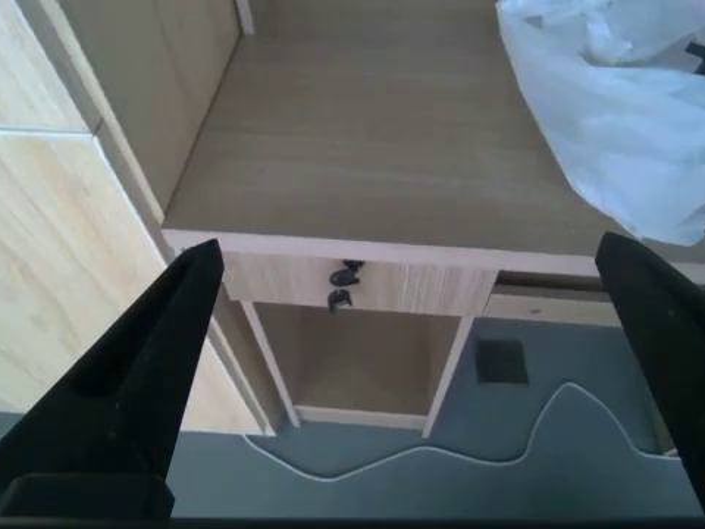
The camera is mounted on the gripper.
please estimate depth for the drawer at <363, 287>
0.49 m

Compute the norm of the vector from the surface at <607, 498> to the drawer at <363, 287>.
0.75 m

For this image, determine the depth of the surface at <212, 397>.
0.74 m

